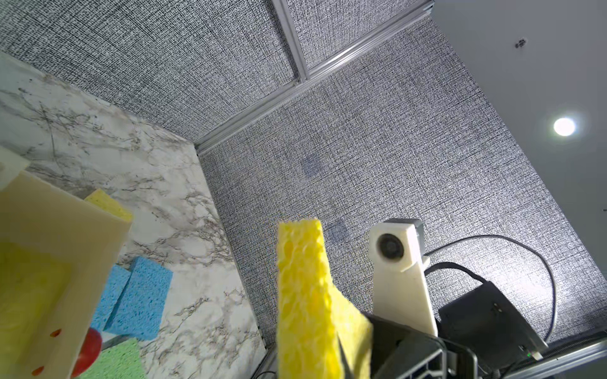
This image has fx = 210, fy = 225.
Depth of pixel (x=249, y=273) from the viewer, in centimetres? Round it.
~74cm
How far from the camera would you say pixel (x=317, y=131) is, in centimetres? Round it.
~74cm
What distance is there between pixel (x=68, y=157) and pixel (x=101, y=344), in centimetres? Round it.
~30cm
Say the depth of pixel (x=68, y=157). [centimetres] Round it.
~37cm
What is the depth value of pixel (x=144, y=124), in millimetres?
~564mm
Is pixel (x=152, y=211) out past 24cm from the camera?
yes
